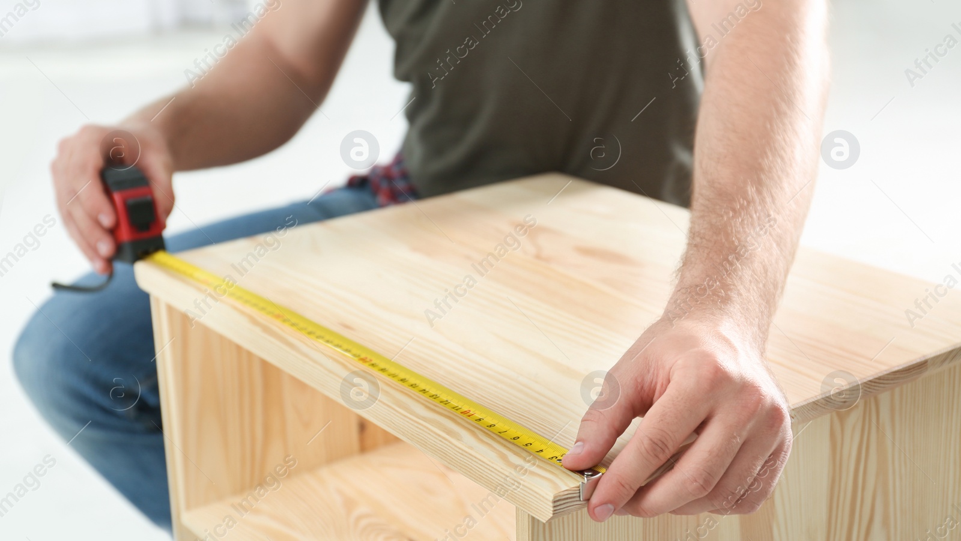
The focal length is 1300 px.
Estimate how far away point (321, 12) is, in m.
1.289
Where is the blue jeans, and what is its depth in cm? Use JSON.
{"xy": [120, 358], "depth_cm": 110.7}
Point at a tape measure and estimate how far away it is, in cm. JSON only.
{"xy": [384, 365], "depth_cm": 80.7}
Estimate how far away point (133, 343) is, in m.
1.118
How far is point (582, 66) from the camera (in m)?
1.218
